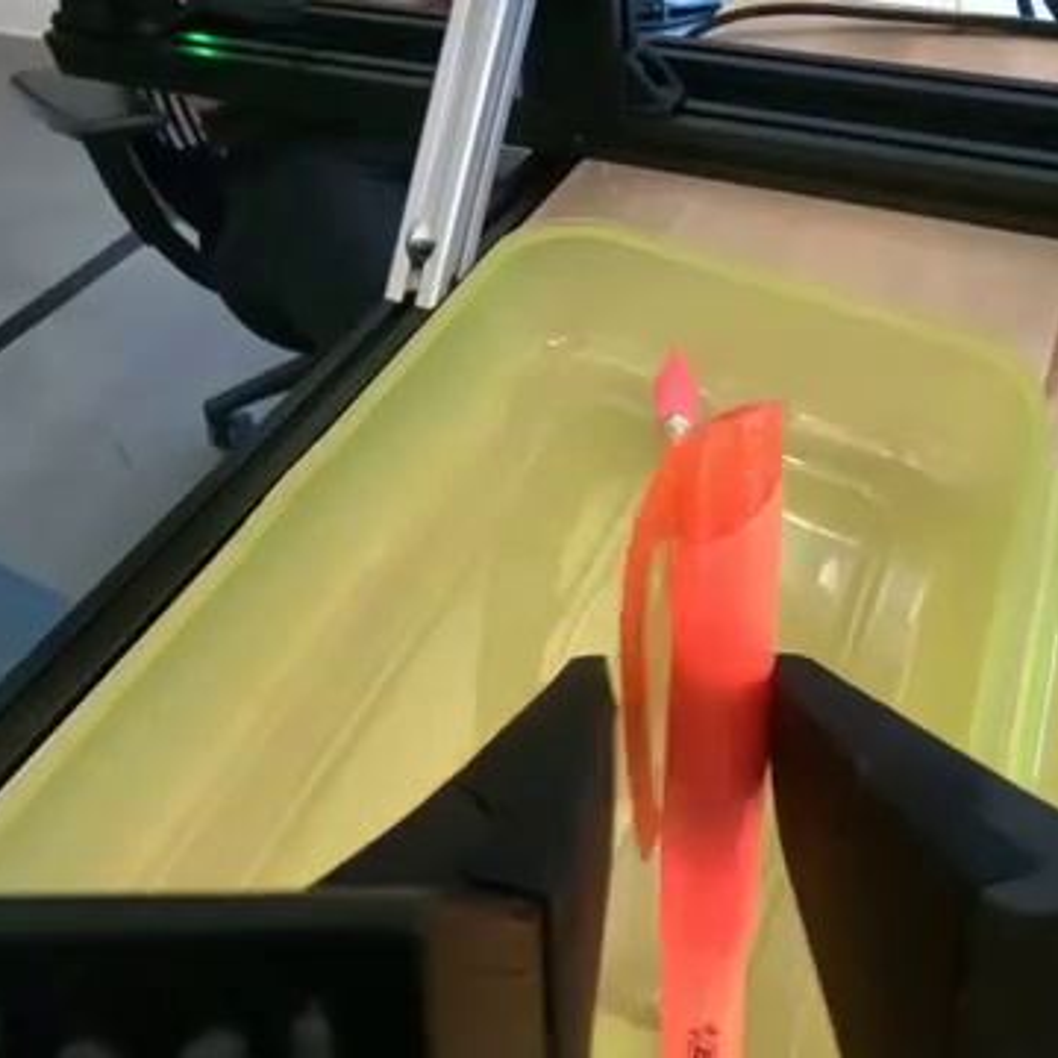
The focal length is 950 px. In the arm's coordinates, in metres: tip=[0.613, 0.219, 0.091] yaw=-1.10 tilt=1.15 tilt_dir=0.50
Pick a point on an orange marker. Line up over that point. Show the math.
Orange marker: pixel (709, 662)
Where the gripper would land: (703, 690)
Offset right in the image ≈ 0.000 m
Offset up in the image ≈ -0.006 m (measured parallel to the ground, though from here the point appears above the landing spot)
Image right, in the arm's axes = (cos(yaw), sin(yaw)) = (cos(-1.10), sin(-1.10)) = (0.454, -0.891)
Image up, in the arm's axes = (-sin(yaw), cos(yaw)) = (0.891, 0.454)
Move = offset right · image right + offset up · image up = 0.000 · (0.454, -0.891) + (-0.006) · (0.891, 0.454) = (-0.005, -0.003) m
Goal = tip + move = (0.613, 0.219) + (-0.005, -0.003) = (0.608, 0.216) m
Distance to move = √((-0.005)² + (-0.003)²) = 0.006 m
Already lined up (within 0.02 m)? 0.006 < 0.02, so yes
